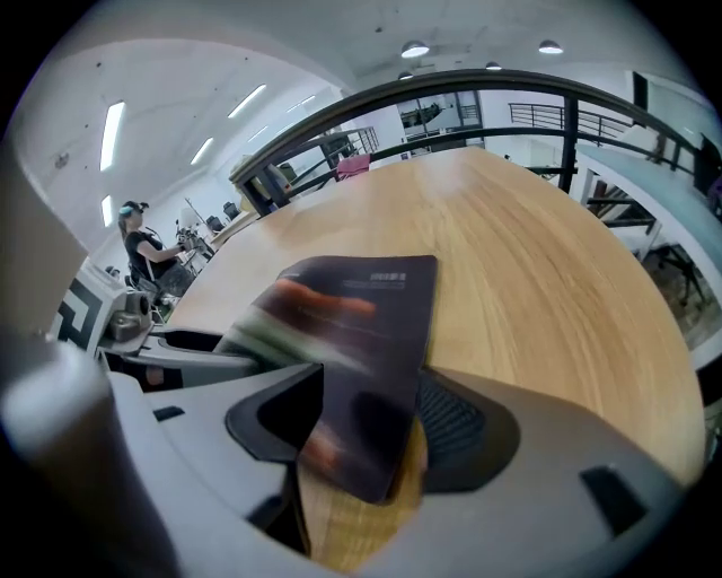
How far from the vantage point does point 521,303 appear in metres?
0.102

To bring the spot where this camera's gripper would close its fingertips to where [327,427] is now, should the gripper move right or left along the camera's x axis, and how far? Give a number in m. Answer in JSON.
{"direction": "left", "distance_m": 0.020}

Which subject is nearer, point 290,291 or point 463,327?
point 463,327

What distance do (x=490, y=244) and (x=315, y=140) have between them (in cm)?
191.5

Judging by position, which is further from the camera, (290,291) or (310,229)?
(310,229)

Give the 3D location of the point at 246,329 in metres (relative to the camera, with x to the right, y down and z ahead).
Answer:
(-0.120, 0.047, 0.146)

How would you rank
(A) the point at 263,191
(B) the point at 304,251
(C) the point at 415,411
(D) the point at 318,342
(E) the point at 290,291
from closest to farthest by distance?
1. (C) the point at 415,411
2. (D) the point at 318,342
3. (E) the point at 290,291
4. (B) the point at 304,251
5. (A) the point at 263,191

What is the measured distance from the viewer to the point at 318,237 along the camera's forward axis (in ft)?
0.956

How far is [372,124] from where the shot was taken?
470.7 cm

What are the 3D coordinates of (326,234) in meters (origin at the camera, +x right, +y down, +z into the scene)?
(-0.071, -0.085, 0.288)

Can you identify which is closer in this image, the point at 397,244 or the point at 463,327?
the point at 463,327

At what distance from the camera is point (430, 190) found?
0.878ft

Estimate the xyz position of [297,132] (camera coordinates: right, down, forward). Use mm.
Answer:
(-264, -570, 492)

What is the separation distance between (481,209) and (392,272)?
6.03 inches

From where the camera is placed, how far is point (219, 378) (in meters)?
0.091

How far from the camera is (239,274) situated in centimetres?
34.0

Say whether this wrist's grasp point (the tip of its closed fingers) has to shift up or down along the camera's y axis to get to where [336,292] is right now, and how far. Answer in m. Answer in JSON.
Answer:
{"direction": "up", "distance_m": 0.042}

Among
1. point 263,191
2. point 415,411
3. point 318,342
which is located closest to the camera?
point 415,411

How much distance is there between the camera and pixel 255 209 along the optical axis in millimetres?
777

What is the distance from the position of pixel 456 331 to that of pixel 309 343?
0.120m

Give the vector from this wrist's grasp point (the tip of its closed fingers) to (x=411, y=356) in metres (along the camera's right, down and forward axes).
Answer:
(0.038, -0.001, 0.005)

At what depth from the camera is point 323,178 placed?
660mm

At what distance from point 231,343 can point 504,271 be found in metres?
0.265

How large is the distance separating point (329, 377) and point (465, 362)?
0.322ft

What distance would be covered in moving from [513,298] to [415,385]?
10.0 centimetres

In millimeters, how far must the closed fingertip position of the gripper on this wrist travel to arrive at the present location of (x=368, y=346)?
23

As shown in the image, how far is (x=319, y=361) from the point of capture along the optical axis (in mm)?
129
